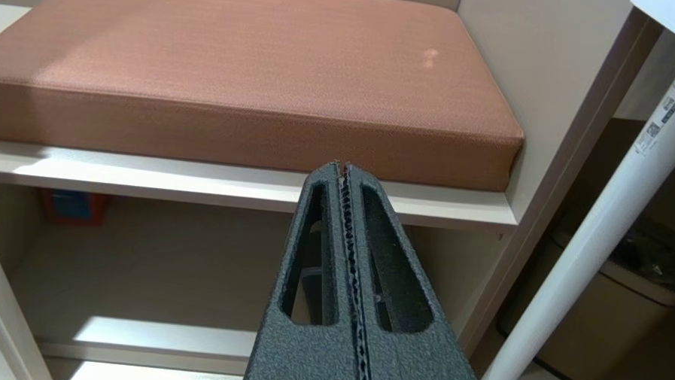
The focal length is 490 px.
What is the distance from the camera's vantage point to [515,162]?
0.623 m

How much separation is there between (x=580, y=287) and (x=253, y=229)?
0.615 metres

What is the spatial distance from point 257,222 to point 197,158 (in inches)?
16.71

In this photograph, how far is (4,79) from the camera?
1.732ft

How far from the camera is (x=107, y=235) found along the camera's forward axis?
919 millimetres

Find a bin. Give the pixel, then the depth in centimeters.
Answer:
(607, 325), 80.5 centimeters

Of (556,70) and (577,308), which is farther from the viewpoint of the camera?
(577,308)

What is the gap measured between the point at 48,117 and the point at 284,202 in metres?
0.302

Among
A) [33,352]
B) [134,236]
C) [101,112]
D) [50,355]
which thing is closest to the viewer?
[101,112]

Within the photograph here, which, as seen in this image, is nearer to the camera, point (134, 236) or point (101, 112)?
point (101, 112)

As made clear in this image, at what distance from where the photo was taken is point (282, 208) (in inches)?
22.90

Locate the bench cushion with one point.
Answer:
[238,76]

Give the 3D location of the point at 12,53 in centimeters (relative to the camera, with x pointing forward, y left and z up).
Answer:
(56.5, 40.0, 16.9)

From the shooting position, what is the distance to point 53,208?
89.8 centimetres

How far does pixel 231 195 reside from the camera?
1.870 ft

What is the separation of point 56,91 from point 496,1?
62.1 centimetres

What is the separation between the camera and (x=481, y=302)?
69.6 cm

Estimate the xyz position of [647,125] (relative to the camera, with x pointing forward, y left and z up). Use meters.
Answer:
(0.459, -0.274, 0.057)

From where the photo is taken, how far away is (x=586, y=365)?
2.848ft
